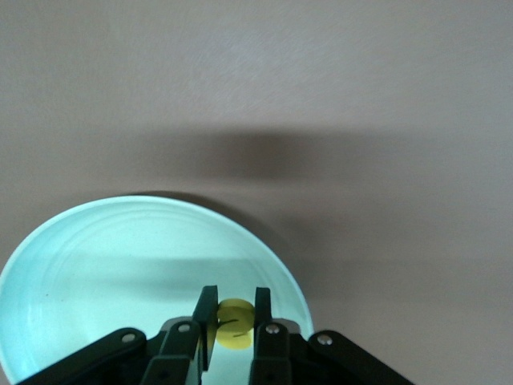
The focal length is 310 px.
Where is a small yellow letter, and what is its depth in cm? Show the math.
Position in the image: (234, 329)
Endpoints: (233, 349), (237, 299)
Apparent size = sqrt((237 - 233)^2 + (349 - 299)^2) = 50 px
Physical size ≈ 2.4 cm
Distance from the camera = focal length * physical size / apparent size = 310 * 2.4 / 50 = 14.9 cm
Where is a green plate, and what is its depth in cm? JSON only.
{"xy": [120, 265], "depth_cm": 20.4}
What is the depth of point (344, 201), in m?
0.194
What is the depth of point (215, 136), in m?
0.186
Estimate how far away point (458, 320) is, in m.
0.212
